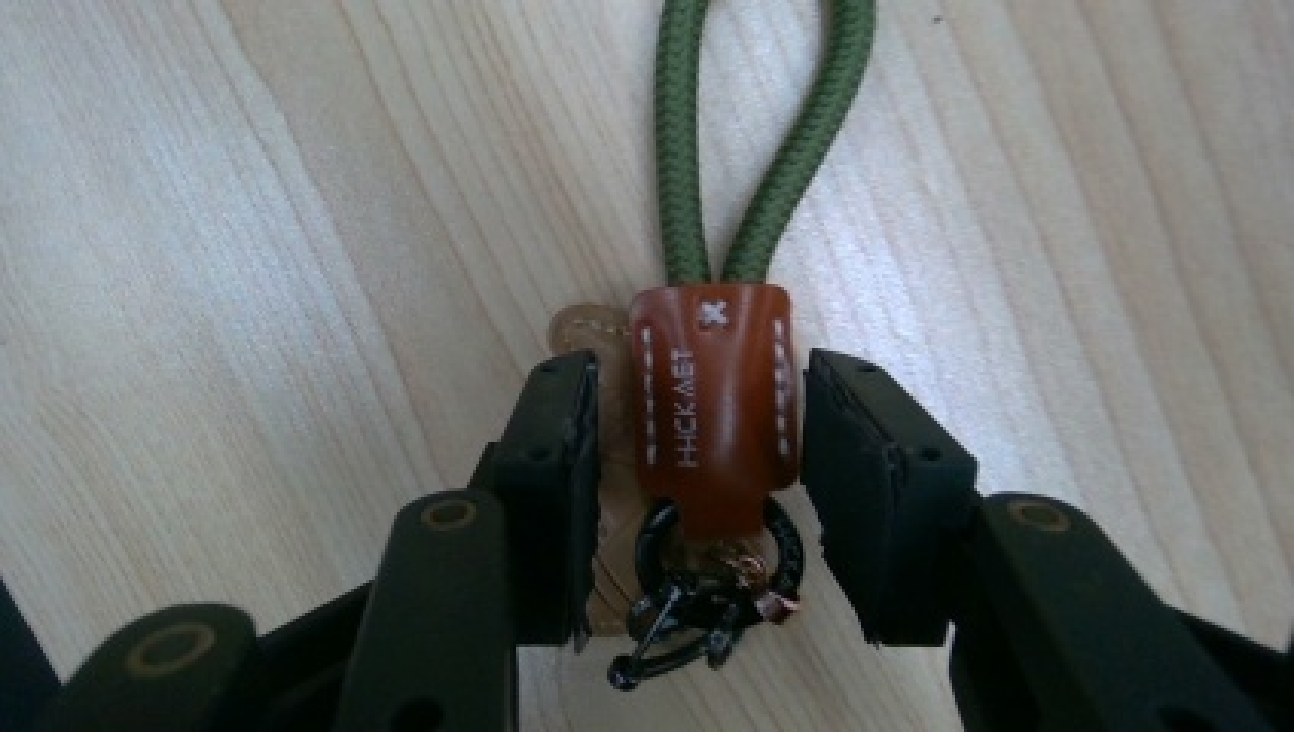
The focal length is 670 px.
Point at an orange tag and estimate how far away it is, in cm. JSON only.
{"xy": [715, 425], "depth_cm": 8.4}
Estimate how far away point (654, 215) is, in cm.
11.6
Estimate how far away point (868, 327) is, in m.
0.117
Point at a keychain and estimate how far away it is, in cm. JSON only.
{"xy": [712, 352], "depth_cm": 8.4}
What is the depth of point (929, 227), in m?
0.114
